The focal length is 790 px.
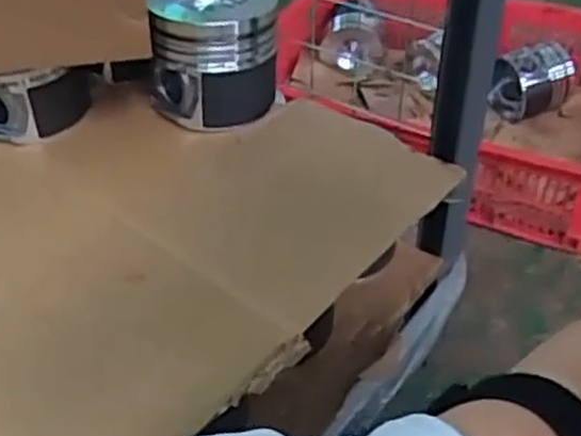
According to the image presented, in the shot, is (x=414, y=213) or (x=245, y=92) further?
(x=245, y=92)

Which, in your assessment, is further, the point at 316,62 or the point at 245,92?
the point at 316,62

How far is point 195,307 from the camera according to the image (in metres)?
0.541

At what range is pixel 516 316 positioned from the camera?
106.2 cm

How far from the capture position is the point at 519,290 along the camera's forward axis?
43.39 inches

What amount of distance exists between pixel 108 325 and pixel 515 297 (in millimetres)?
715

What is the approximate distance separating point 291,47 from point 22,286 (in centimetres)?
92.7

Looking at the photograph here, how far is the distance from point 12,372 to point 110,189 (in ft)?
0.583

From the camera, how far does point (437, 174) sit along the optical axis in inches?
25.23

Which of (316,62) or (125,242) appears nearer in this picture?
(125,242)

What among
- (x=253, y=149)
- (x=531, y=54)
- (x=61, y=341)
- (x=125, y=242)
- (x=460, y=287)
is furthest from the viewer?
(x=531, y=54)

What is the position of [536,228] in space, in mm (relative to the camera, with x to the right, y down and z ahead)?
(351, 16, 1153)

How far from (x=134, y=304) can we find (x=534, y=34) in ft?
3.488

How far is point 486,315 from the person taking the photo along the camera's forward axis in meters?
1.070

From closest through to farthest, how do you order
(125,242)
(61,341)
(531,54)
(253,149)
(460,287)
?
(61,341)
(125,242)
(253,149)
(460,287)
(531,54)

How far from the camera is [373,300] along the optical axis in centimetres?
68.0

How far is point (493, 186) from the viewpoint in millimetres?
1181

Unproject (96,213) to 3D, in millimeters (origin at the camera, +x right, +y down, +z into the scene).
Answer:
(-149, -3, 597)

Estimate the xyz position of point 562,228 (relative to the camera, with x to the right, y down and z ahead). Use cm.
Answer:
(38.5, 1.6, 114.9)

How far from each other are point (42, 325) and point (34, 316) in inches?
0.46

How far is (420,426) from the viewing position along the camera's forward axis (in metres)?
0.261

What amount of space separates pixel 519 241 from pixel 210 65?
670mm

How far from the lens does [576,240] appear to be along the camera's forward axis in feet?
3.652
